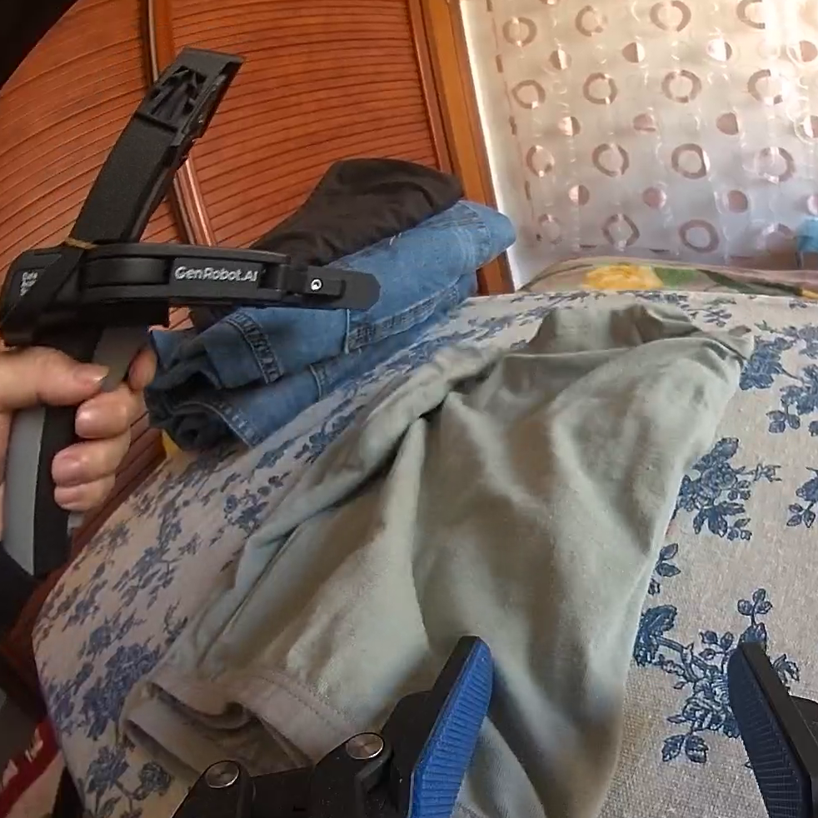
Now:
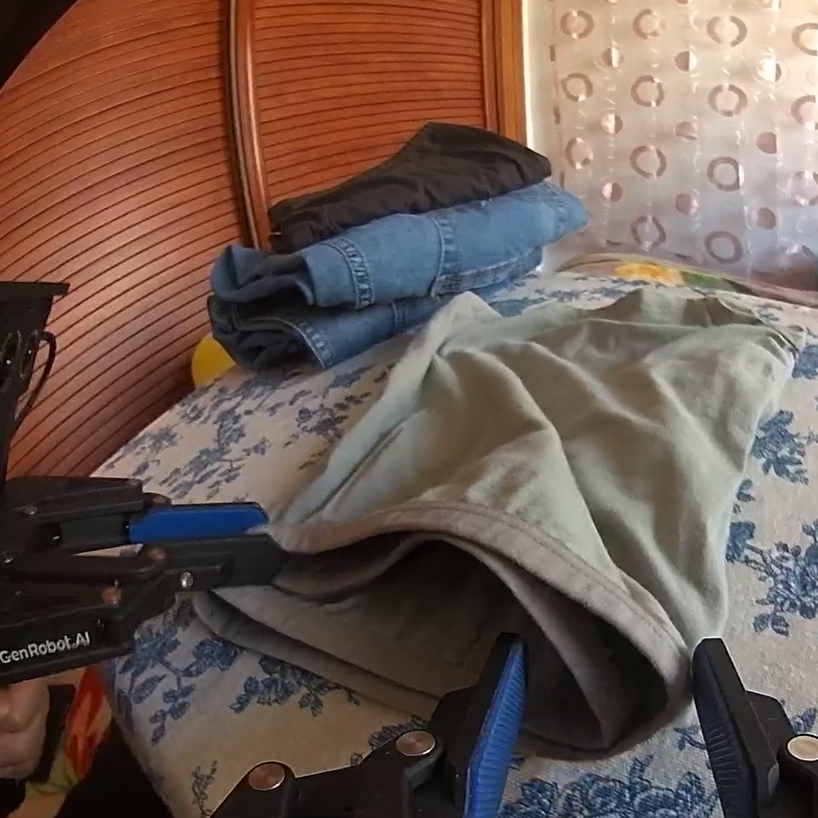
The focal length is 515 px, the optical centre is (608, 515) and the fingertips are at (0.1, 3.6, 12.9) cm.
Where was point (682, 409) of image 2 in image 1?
[578, 475]
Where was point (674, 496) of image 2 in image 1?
[550, 608]
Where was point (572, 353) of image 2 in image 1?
[484, 401]
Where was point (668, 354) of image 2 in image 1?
[581, 392]
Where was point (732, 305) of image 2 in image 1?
[663, 313]
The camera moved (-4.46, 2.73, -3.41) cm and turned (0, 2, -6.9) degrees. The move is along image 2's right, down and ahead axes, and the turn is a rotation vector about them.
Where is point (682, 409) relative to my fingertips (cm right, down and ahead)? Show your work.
In image 1: (578, 475)
Lens distortion: small
Without the rotation = (578, 475) rotated by (0, -2, 6.9) degrees = (565, 470)
Parallax in x = 565 − 682 = -117 px
Pixels from centre = 565 − 608 = -43 px
Depth = (focal length × move right − pixels from centre × move ahead) ÷ parallax = (515 × (-4.46) − (-43) × (-3.41)) ÷ (-117) = (-2296.9 − 146.63) ÷ (-117) = -2443.53 ÷ (-117) = 20.9 cm
Right of the camera = (x − centre x) × depth ÷ focal length = (682 − 608) × 20.9 ÷ 515 = 3.0 cm
Down from the camera = (y − centre y) × depth ÷ focal length = (409 − 515) × 20.9 ÷ 515 = -4.3 cm
From the fingertips = (right, down, depth) − fingertips = (3.0, -4.3, 20.9) − (0.1, 3.6, 12.9) = (2.9, -7.9, 8.0) cm
Between the fingers? no
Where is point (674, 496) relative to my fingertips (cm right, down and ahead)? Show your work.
In image 1: (550, 608)
Lens distortion: small
Without the rotation = (550, 608) rotated by (0, -2, 6.9) degrees = (521, 600)
Parallax in x = 521 − 674 = -153 px
Pixels from centre = 521 − 608 = -87 px
Depth = (focal length × move right − pixels from centre × move ahead) ÷ parallax = (515 × (-4.46) − (-87) × (-3.41)) ÷ (-153) = (-2296.9 − 296.67) ÷ (-153) = -2593.57 ÷ (-153) = 17.0 cm
Right of the camera = (x − centre x) × depth ÷ focal length = (674 − 608) × 17.0 ÷ 515 = 2.2 cm
Down from the camera = (y − centre y) × depth ÷ focal length = (496 − 515) × 17.0 ÷ 515 = -0.6 cm
From the fingertips = (right, down, depth) − fingertips = (2.2, -0.6, 17.0) − (0.1, 3.6, 12.9) = (2.1, -4.2, 4.1) cm
Between the fingers? no
